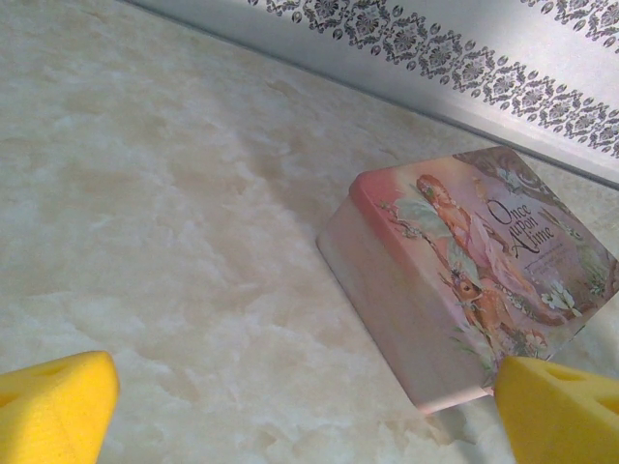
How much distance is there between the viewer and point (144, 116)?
356 mm

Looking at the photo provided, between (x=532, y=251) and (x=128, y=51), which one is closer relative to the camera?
(x=532, y=251)

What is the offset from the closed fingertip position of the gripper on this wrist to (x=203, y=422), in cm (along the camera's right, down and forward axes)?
(-6.2, 8.1, 13.9)

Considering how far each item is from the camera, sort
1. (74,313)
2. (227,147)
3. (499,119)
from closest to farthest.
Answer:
(74,313), (227,147), (499,119)

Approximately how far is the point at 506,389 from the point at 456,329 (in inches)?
6.36

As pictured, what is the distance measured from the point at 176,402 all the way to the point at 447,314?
0.590 feet

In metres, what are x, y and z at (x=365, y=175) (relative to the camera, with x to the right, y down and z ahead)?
(0.048, -0.046, 0.292)

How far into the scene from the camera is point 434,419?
294 millimetres

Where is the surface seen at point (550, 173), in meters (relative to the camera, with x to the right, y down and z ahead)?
(0.415, -0.103, 0.630)

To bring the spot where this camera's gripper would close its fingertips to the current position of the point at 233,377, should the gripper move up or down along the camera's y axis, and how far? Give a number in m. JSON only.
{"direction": "down", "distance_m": 0.061}

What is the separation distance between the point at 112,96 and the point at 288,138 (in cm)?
17.7

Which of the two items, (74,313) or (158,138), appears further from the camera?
(158,138)

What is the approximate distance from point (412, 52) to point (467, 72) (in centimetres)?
9.5

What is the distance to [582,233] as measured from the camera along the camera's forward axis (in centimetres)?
37.1

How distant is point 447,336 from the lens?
0.249m

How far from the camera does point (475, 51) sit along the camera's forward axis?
0.537 m

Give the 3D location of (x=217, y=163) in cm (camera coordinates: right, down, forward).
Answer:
(-8.1, -6.7, 35.7)

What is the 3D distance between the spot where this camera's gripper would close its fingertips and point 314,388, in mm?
193

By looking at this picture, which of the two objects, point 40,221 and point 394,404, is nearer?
point 40,221

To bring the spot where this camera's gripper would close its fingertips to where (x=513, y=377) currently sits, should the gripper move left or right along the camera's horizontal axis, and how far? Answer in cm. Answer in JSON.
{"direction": "right", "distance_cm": 4.8}

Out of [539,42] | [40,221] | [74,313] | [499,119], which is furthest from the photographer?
[499,119]

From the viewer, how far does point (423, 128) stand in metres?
0.548

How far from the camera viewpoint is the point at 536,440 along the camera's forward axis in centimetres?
8.0

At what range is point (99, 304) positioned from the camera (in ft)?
0.814

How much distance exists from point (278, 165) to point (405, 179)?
0.136 meters

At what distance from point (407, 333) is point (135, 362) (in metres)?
0.187

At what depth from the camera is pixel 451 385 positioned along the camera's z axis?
0.844 ft
